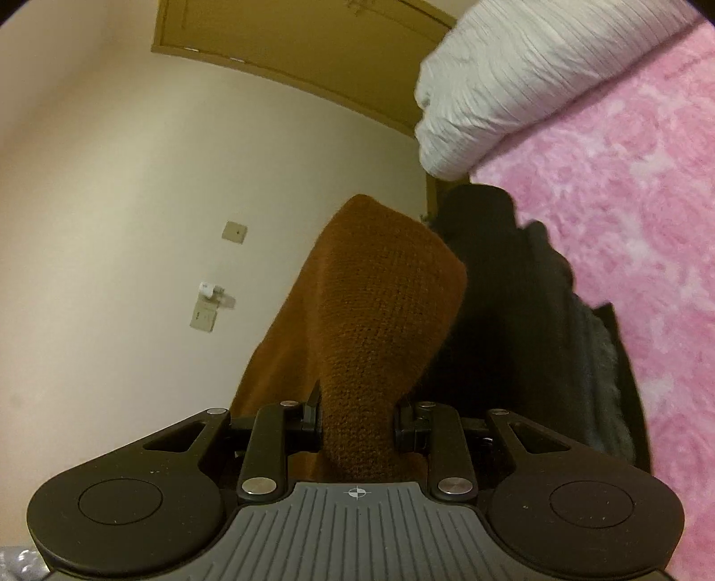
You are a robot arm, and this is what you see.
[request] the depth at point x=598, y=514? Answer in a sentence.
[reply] From where the picture was taken, point x=598, y=514 is about 4.1 centimeters away.
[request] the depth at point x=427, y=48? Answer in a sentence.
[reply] From where the picture was taken, point x=427, y=48 is about 139.3 centimeters away.
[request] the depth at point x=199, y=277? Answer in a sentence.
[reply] From where the picture was taken, point x=199, y=277 is about 118.5 centimeters away.
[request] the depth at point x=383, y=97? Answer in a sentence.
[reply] From where the picture was taken, point x=383, y=97 is about 174.7 centimeters away.
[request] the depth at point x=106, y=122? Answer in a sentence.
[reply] From where the picture was taken, point x=106, y=122 is about 113.3 centimeters away.
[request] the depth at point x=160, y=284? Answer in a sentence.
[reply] From where the picture was taken, point x=160, y=284 is about 111.0 centimeters away.
